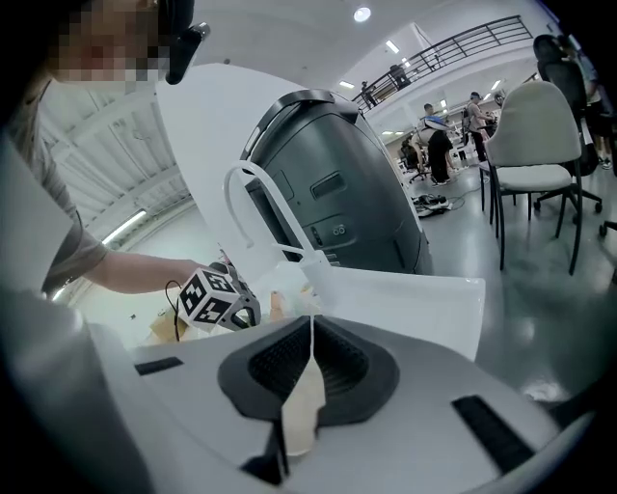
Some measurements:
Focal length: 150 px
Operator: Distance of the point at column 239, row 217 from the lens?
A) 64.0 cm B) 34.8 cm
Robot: A)
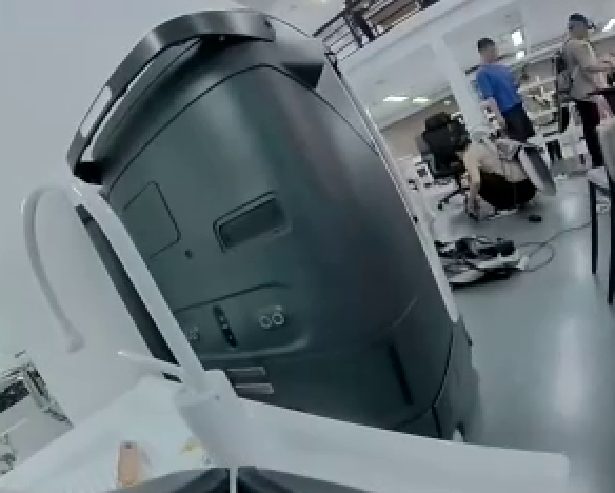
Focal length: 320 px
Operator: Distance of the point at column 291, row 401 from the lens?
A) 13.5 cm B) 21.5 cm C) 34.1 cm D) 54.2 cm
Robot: D)
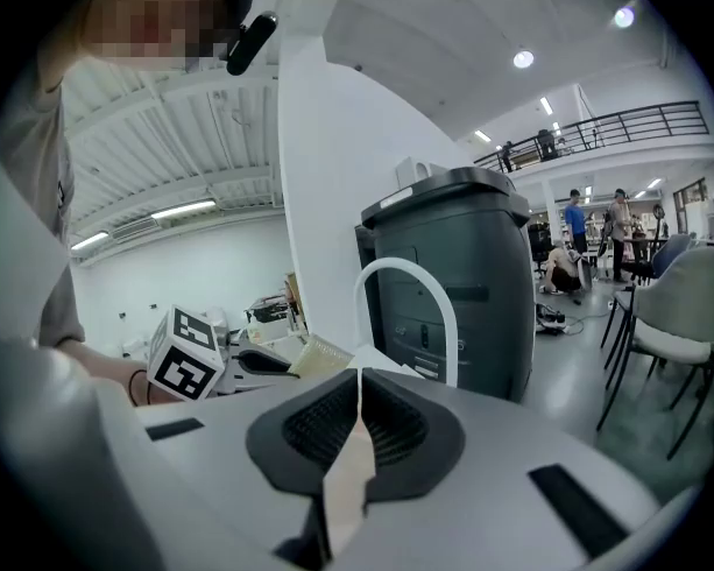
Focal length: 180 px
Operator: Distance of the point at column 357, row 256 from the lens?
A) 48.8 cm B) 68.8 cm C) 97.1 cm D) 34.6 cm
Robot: B)
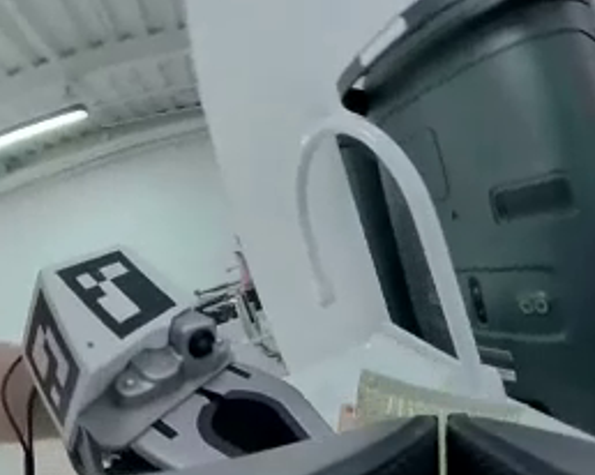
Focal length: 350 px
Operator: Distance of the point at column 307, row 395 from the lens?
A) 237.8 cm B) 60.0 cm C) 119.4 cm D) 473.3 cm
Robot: B)
